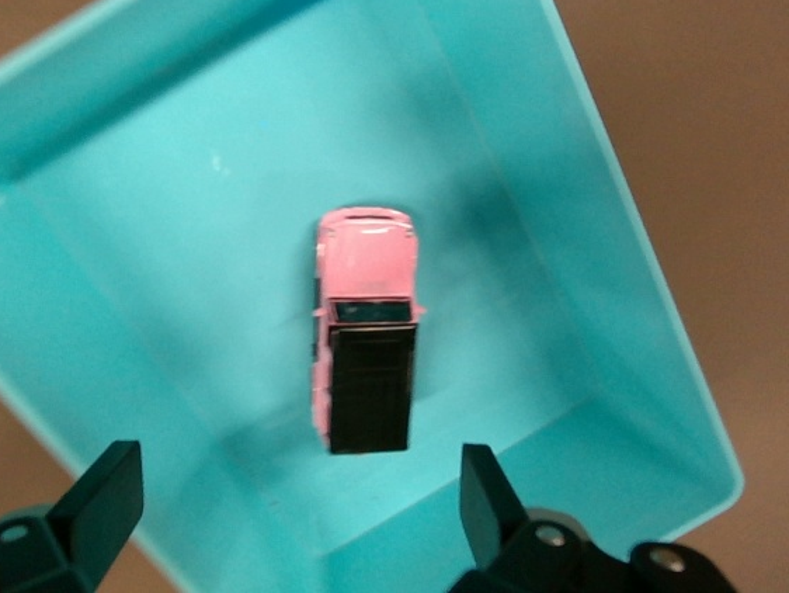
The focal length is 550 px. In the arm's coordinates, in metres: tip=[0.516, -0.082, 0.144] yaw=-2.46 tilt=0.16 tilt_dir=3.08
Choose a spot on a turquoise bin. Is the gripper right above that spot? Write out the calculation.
Turquoise bin: at (107, 205)
Going straight down, the gripper lands at: (289, 307)
Gap right in the picture ≈ -0.092 m
Gap up in the picture ≈ 0.060 m
Picture right, in the arm's axes = (cos(yaw), sin(yaw)) = (cos(-2.46), sin(-2.46)) = (-0.777, -0.630)
Picture up, in the arm's axes = (-sin(yaw), cos(yaw)) = (0.630, -0.777)
Move = gap right × picture right + gap up × picture up = -0.092 × (-0.777, -0.630) + 0.060 × (0.630, -0.777) = (0.109, 0.011) m
Goal = tip + move = (0.516, -0.082) + (0.109, 0.011) = (0.625, -0.071) m
Distance to move = √(0.109² + 0.011²) = 0.110 m
Lined up (within 0.02 m)? 0.110 ≥ 0.02, so no
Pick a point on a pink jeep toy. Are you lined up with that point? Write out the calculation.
Pink jeep toy: at (365, 312)
Going straight down, the gripper lands at: (289, 307)
Gap right in the picture ≈ 0.037 m
Gap up in the picture ≈ 0.007 m
Picture right, in the arm's axes = (cos(yaw), sin(yaw)) = (cos(-2.46), sin(-2.46)) = (-0.777, -0.630)
Picture up, in the arm's axes = (-sin(yaw), cos(yaw)) = (0.630, -0.777)
Move = gap right × picture right + gap up × picture up = 0.037 × (-0.777, -0.630) + 0.007 × (0.630, -0.777) = (-0.024, -0.029) m
Goal = tip + move = (0.516, -0.082) + (-0.024, -0.029) = (0.492, -0.111) m
Distance to move = √((-0.024)² + (-0.029)²) = 0.038 m
Lined up (within 0.02 m)? 0.038 ≥ 0.02, so no
